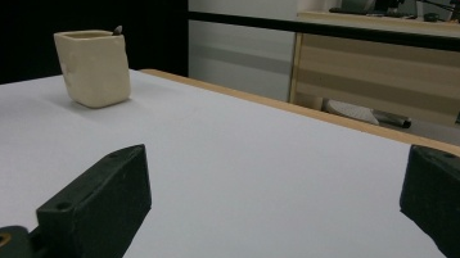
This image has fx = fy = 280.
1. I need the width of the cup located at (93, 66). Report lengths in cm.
About 9.8 centimeters.
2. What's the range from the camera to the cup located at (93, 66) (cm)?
Close to 41.1 centimeters.
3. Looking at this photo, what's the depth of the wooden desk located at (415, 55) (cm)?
119.9 centimeters, roughly.
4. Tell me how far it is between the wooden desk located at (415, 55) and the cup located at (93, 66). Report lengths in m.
1.258 meters
